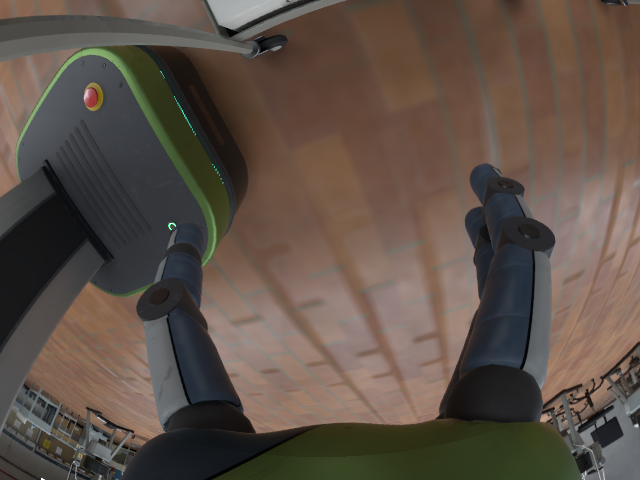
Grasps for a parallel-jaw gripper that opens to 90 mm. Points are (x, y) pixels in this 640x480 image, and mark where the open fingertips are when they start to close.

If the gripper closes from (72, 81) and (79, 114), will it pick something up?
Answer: No

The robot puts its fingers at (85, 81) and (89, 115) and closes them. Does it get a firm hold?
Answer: No

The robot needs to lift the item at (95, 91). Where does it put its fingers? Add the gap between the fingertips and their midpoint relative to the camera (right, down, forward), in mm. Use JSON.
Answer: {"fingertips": [[91, 79], [95, 114]], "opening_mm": 60, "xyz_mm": [-357, -225, 289]}

